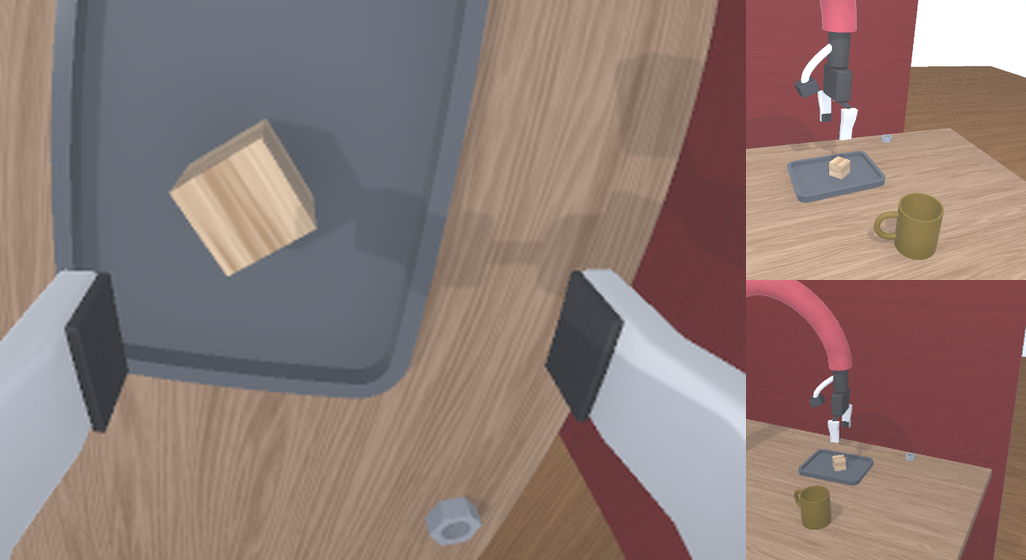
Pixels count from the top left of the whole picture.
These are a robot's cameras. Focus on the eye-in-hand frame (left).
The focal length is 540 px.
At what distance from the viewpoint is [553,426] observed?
270mm

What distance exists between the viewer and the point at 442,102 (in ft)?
0.590

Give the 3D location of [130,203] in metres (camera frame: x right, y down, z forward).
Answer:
(-0.088, -0.027, 0.183)

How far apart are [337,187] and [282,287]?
45 millimetres

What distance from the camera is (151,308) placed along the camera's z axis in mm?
204

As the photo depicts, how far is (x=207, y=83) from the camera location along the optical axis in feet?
0.551

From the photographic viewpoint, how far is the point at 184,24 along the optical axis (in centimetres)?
15.7

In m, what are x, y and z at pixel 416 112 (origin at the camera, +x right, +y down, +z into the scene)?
(0.016, -0.058, 0.183)

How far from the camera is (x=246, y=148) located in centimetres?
14.9

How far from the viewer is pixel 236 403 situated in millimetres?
234

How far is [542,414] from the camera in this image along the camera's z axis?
0.264 metres
